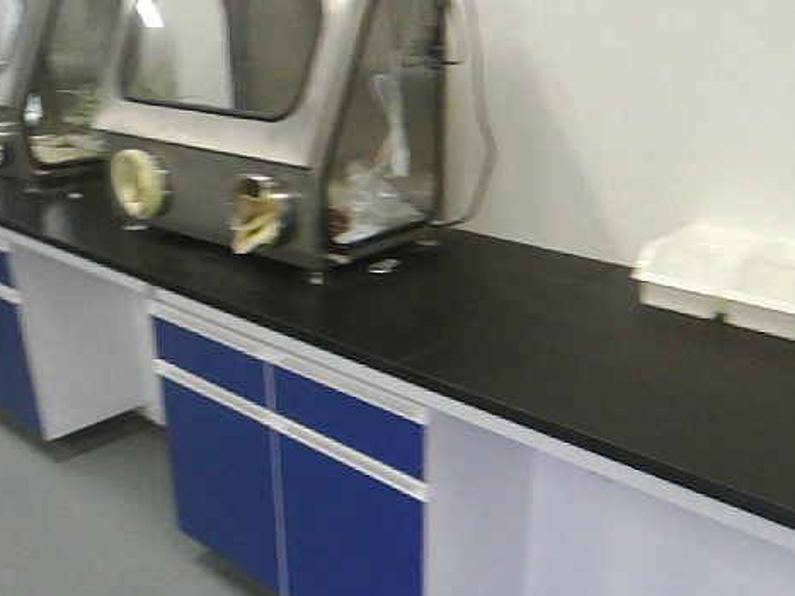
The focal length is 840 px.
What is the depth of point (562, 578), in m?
1.726
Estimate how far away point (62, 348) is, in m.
2.462
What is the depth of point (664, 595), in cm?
157.5
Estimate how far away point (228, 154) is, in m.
1.689
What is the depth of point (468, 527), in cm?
160.4
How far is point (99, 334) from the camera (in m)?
2.571
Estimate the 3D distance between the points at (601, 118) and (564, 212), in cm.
21.2
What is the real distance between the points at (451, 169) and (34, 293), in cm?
125.3
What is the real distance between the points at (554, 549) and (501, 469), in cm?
22.4
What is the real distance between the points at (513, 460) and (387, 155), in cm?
71.3
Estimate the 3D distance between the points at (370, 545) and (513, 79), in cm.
107.9
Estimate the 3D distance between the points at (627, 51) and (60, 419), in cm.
190.2
